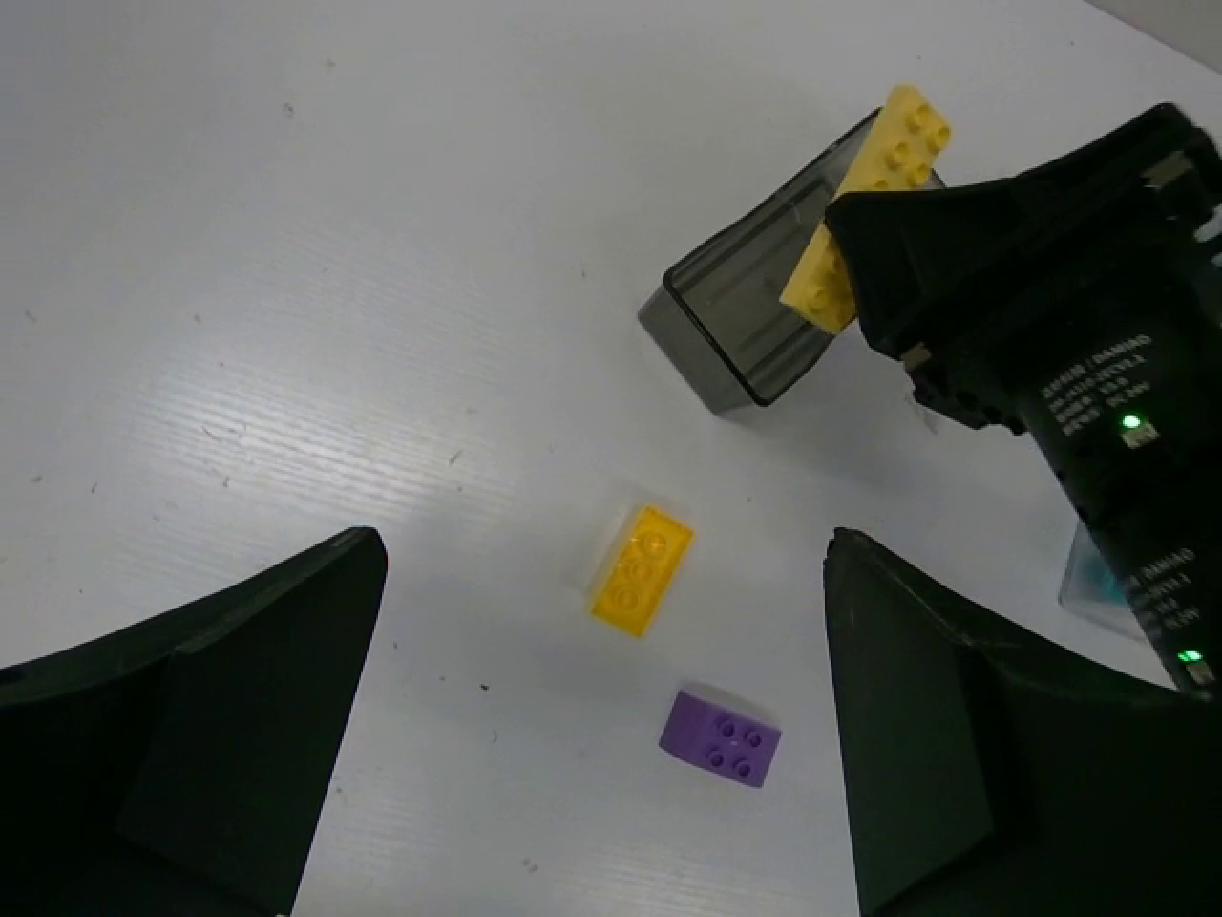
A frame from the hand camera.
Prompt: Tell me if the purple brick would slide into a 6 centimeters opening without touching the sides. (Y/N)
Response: Y

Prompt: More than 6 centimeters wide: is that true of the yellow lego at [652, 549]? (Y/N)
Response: N

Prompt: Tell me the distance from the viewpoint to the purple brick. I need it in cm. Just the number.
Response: 38.5

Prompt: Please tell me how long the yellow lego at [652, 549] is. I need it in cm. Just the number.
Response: 6.0

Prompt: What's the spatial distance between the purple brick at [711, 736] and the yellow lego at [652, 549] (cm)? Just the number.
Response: 10.1

